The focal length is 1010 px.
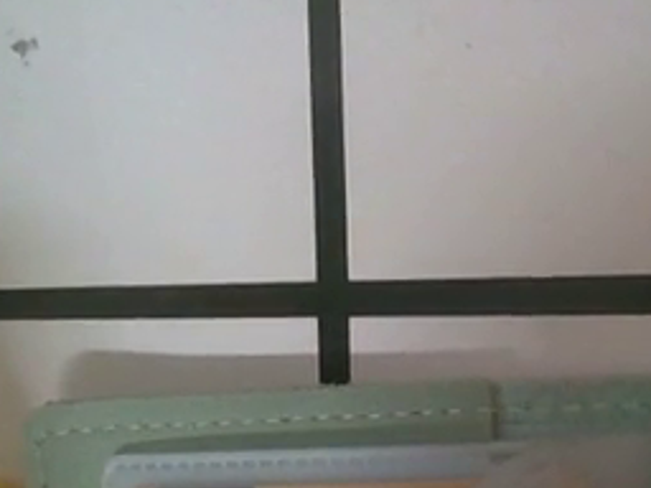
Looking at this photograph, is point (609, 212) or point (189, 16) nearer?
point (609, 212)

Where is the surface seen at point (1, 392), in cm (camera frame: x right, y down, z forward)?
(-4.2, 2.0, 13.7)

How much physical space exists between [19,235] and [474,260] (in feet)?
0.202

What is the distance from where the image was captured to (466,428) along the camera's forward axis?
0.341 ft

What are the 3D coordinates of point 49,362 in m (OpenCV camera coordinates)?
(-0.034, 0.015, 0.133)

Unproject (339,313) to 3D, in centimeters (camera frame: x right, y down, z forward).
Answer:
(0.2, 0.8, 11.3)

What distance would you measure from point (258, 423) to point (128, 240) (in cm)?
2.8

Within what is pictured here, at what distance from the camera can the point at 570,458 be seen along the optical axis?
0.098 m

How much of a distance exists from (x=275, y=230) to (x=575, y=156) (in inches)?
1.40

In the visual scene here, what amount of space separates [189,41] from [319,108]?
0.062 feet

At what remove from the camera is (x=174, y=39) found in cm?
12.5

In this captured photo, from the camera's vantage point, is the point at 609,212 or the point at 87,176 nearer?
the point at 609,212

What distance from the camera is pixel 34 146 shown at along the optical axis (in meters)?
0.135

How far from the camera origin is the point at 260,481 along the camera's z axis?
0.113m

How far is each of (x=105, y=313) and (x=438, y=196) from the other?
0.046 metres

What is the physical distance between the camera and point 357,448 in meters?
0.109

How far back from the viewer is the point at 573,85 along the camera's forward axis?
0.101 meters

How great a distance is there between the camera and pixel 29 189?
135 mm

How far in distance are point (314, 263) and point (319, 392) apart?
1.4 cm

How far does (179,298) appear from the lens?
12.3cm
